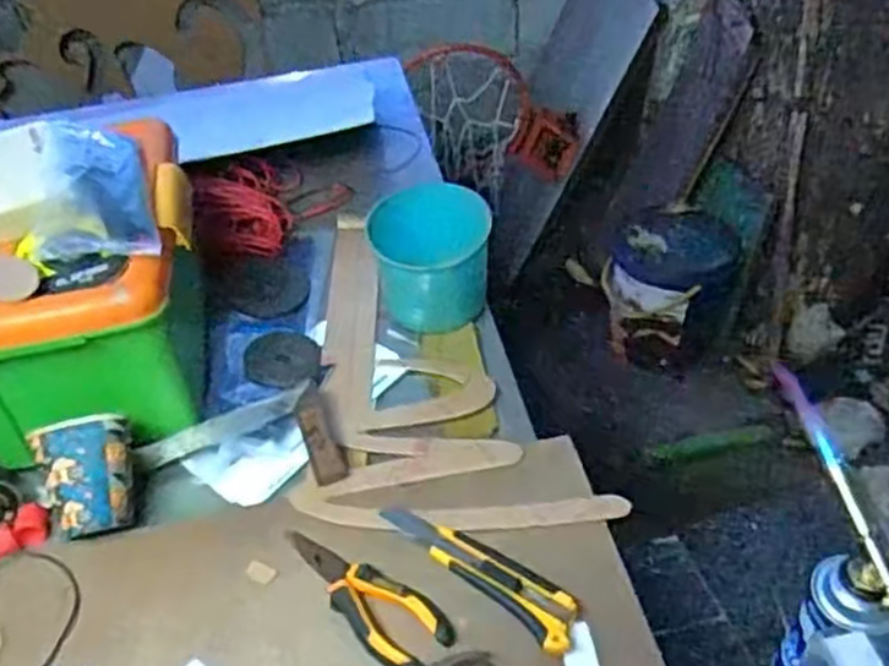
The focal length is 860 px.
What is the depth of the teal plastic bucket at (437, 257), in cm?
87.3
